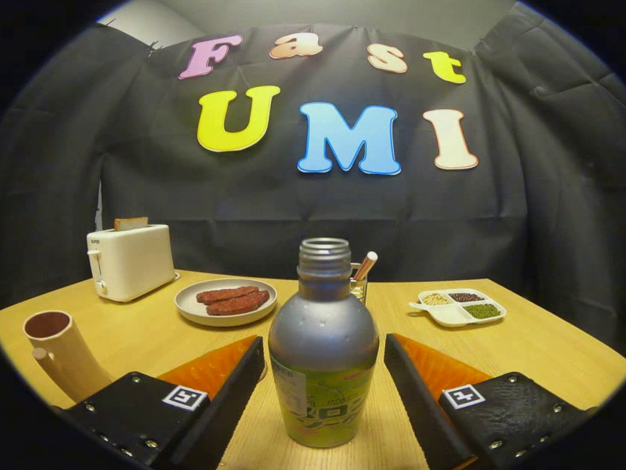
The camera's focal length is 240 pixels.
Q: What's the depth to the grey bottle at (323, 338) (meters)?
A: Estimated at 0.102 meters.
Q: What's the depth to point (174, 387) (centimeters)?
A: Close to 6.9 centimeters.
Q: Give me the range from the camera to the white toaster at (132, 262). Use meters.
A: Approximately 0.392 meters.
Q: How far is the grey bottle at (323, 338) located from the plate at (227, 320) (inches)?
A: Straight line: 10.1 inches.
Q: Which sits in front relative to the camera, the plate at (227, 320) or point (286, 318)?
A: Point (286, 318) is closer to the camera.
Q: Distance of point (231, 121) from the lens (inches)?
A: The camera is 26.9 inches from point (231, 121).
